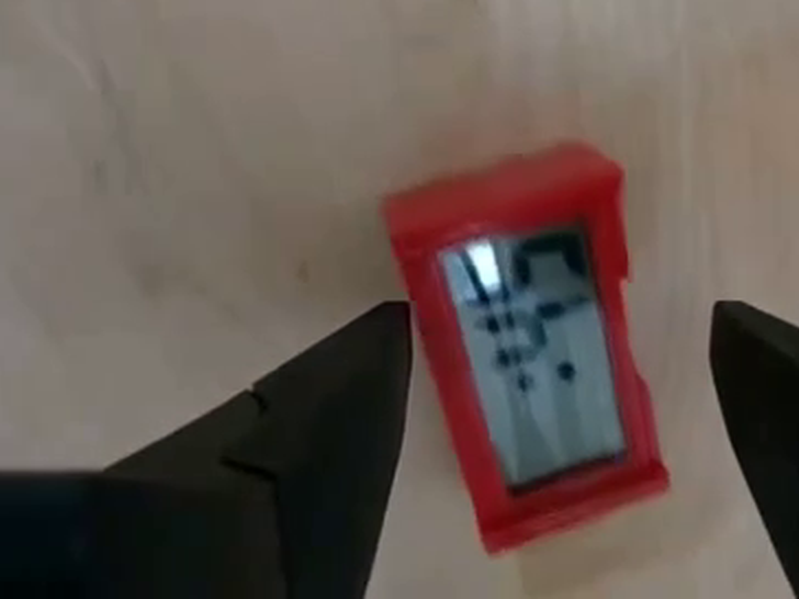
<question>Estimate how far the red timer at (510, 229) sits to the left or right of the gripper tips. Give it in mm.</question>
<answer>left: 8 millimetres</answer>
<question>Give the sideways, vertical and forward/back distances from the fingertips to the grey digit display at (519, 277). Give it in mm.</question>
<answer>left: 7 millimetres; up: 8 millimetres; forward: 2 millimetres</answer>
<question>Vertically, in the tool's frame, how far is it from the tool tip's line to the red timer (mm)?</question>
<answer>up: 16 millimetres</answer>
